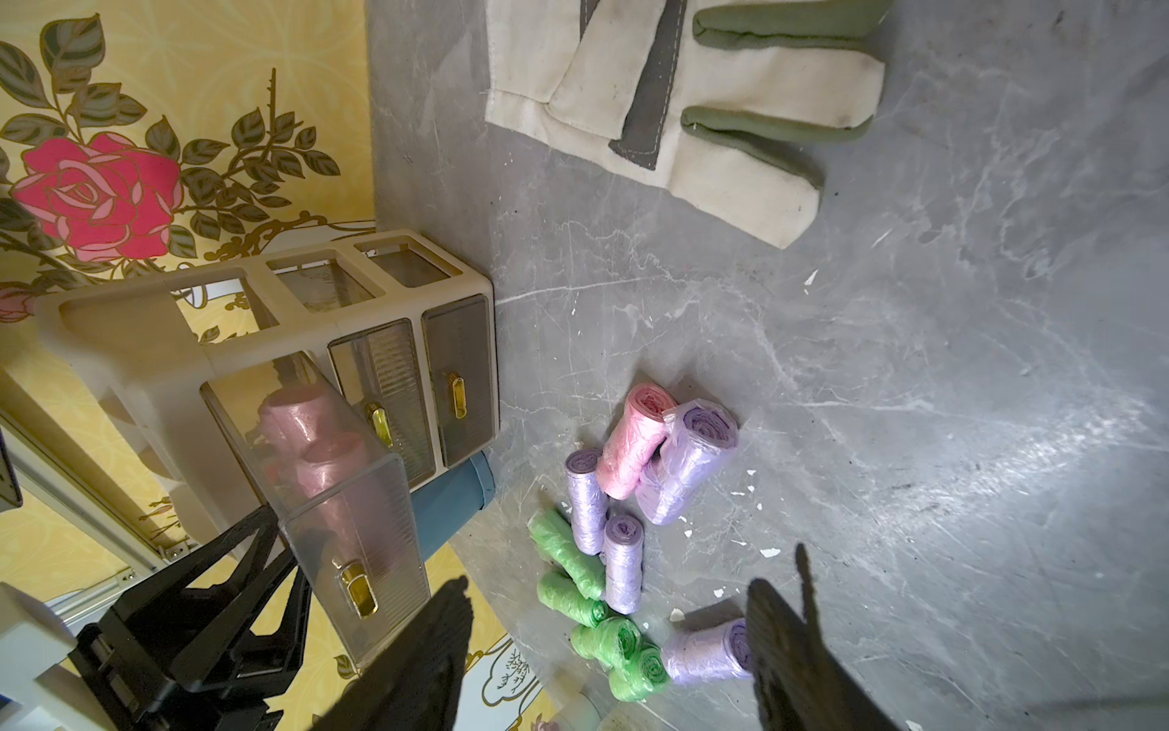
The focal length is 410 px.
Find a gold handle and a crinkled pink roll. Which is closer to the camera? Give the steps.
Gold handle: at (456, 379), depth ≈ 40.8 cm
Crinkled pink roll: at (639, 432), depth ≈ 29.3 cm
Comparison: 29.3 < 40.8
Answer: crinkled pink roll
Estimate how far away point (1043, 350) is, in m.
0.164
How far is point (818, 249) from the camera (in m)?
0.206
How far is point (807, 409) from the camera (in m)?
0.239
